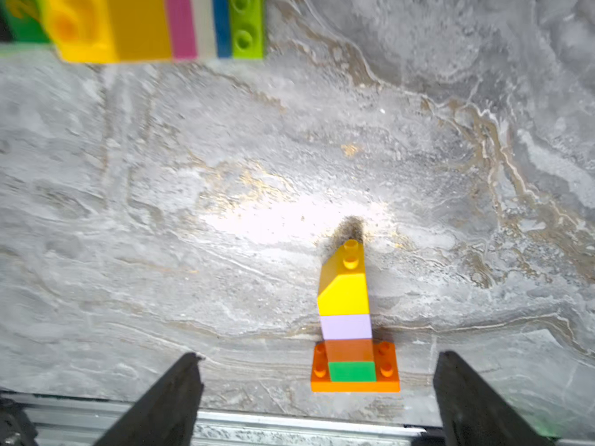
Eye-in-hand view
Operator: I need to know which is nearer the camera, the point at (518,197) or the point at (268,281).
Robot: The point at (518,197).
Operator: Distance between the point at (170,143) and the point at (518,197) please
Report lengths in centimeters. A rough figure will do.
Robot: Roughly 22 centimetres.
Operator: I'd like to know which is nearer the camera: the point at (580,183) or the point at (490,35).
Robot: The point at (490,35).
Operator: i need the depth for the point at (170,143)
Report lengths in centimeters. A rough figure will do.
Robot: Roughly 20 centimetres.
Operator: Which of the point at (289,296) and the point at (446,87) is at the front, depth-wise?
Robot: The point at (446,87).
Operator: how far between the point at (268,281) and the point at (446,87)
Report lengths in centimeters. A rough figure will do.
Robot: Roughly 17 centimetres.
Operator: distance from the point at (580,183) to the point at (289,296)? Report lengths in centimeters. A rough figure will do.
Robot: Roughly 20 centimetres.
